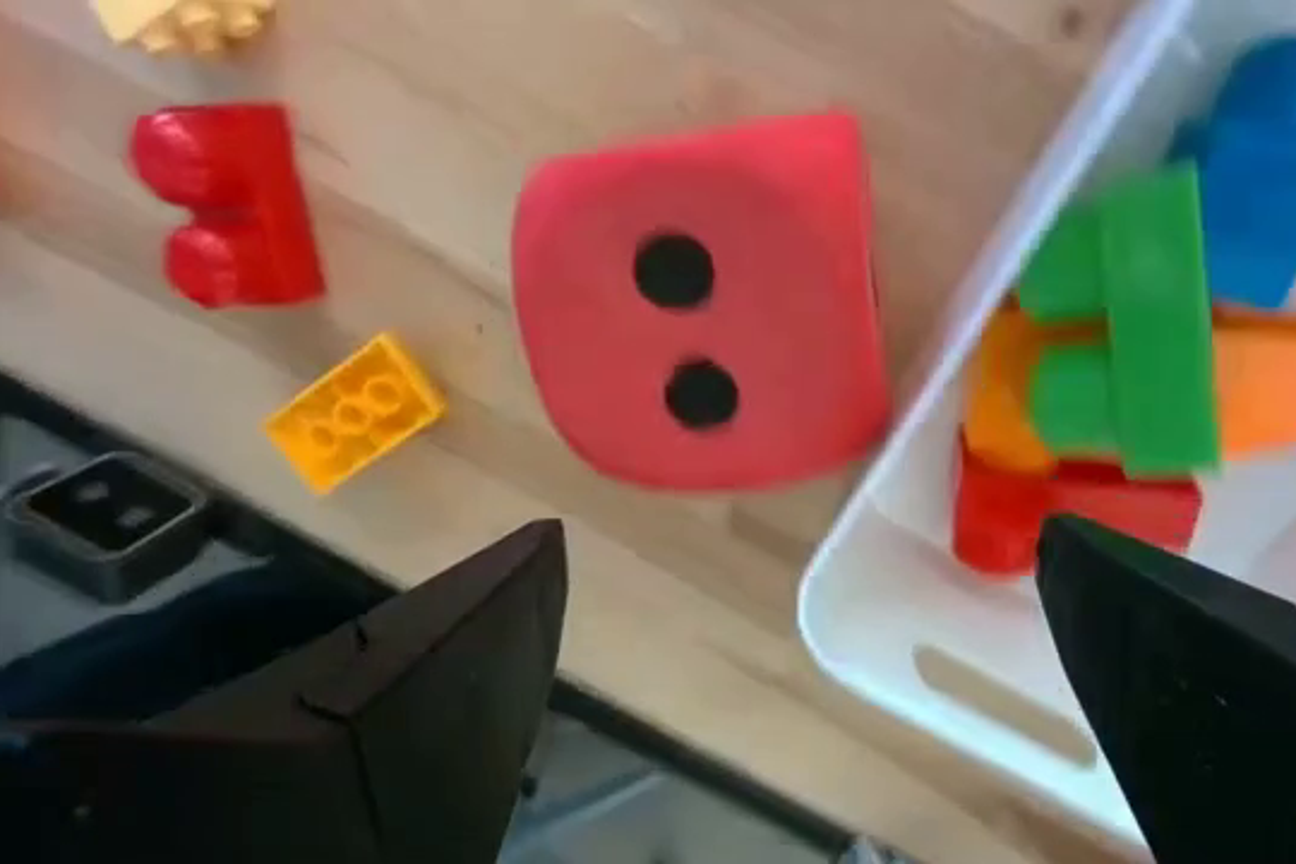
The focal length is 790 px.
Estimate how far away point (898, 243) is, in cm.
23.0
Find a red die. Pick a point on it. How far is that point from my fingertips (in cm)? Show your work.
Where the fingertips would meet: pixel (826, 563), depth ≈ 10.9 cm
Red die: pixel (690, 238), depth ≈ 16.1 cm
Ahead = object depth - fingertip depth = 16.1 - 10.9 = 5.2 cm
Right of the fingertips ≈ -2.3 cm
Down from the fingertips ≈ -5.8 cm
Distance = √(ahead² + right² + down²) = √(5.2² + (-2.3)² + (-5.8)²) = 8.1 cm
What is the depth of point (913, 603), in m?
0.217
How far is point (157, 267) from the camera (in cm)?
28.3
